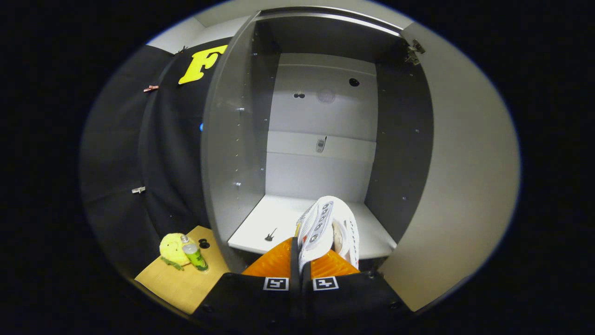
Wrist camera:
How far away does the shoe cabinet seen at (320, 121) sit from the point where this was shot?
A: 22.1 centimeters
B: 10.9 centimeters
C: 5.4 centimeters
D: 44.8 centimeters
D

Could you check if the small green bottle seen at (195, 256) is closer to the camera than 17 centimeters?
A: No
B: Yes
A

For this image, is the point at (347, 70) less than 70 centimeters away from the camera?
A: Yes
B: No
A

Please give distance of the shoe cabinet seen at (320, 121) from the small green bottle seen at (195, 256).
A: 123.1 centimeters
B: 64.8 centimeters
B

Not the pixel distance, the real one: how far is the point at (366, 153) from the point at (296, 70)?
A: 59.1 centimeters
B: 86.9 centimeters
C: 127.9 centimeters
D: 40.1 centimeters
D

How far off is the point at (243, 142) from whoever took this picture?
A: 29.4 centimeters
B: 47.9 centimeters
A

